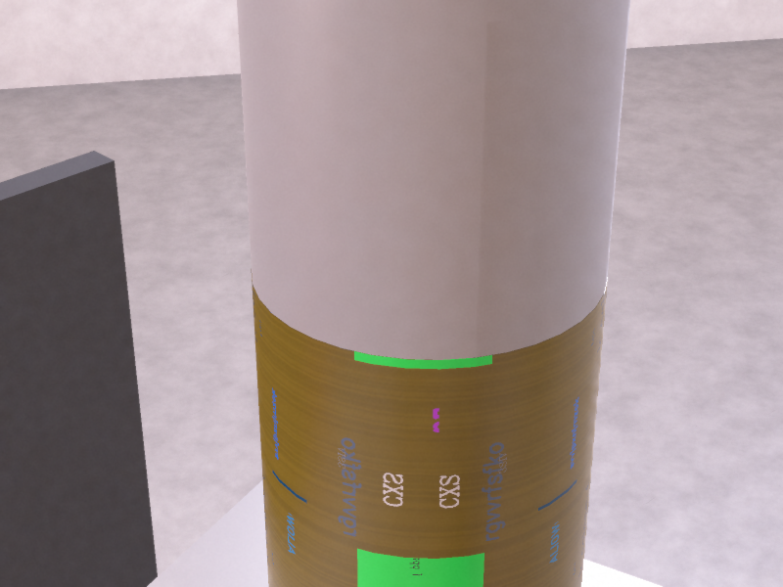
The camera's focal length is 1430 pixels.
What is the range offset of point (286, 574) behind point (445, 396)?
~51 mm

Between point (402, 235) and point (445, 396), what's the distance?
~42 mm

how far apart point (286, 574) and point (579, 199)
~131 mm

I'm wondering how far point (357, 497) is from point (245, 258).
~2555 mm

I want the one farther from the camera, point (579, 199) or point (245, 258).
point (245, 258)

How far back from the lens is point (619, 194)?
~3140 mm

What's the distance from my viewpoint to point (357, 497)?
~340 mm

Range to point (402, 235)?
~302 mm

